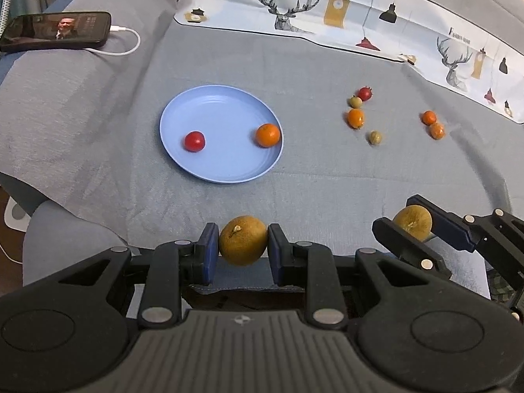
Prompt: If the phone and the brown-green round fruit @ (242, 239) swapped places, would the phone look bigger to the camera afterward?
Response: Yes.

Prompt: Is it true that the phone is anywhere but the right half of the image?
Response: Yes.

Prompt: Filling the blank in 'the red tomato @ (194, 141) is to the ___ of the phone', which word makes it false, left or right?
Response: Left.

